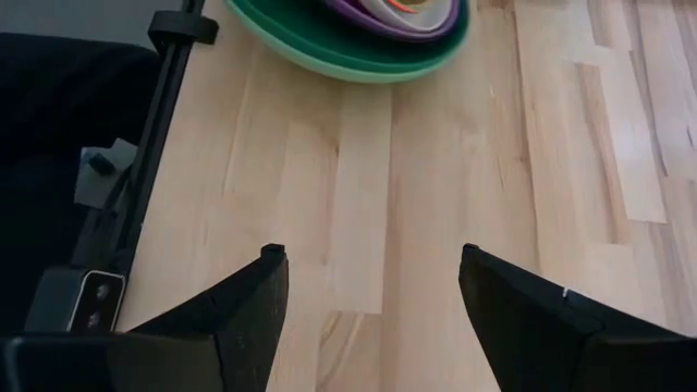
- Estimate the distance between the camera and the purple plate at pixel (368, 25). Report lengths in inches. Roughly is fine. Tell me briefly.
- 12in or so.
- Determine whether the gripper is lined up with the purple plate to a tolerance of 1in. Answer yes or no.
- no
